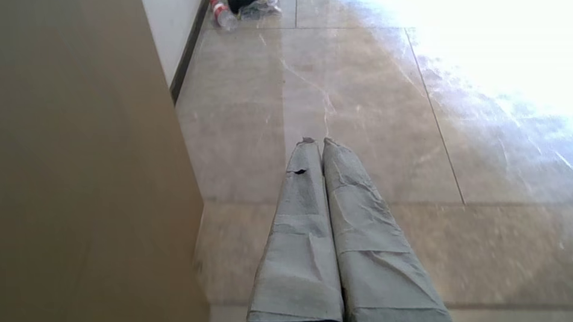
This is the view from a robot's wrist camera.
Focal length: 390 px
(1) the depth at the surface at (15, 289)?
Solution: about 23.9 centimeters
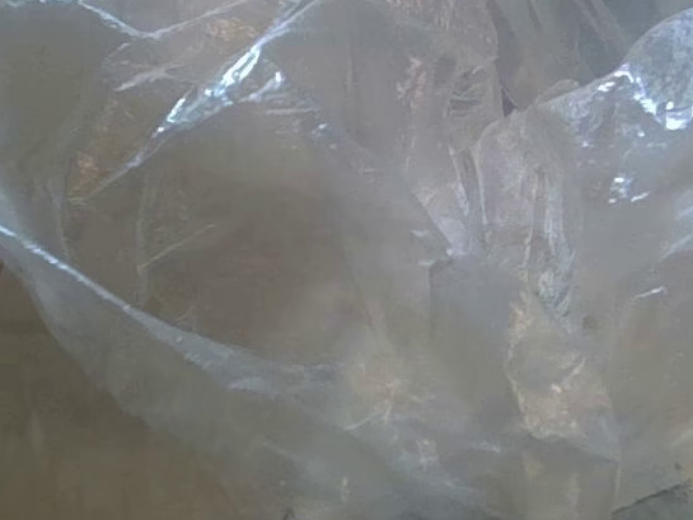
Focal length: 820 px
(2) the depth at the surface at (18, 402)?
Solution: about 81.3 centimeters
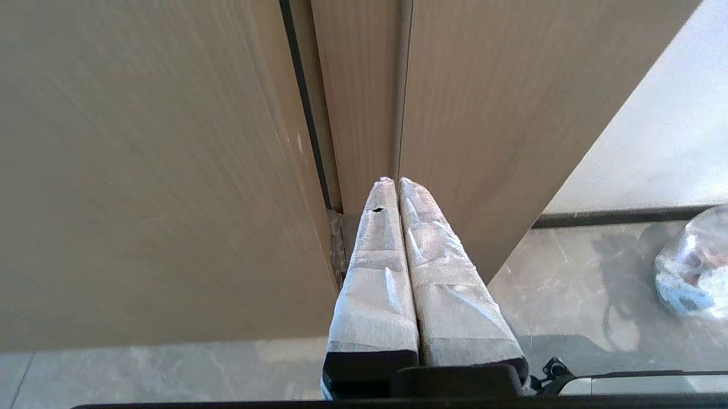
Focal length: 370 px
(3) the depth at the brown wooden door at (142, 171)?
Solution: about 24.5 centimeters
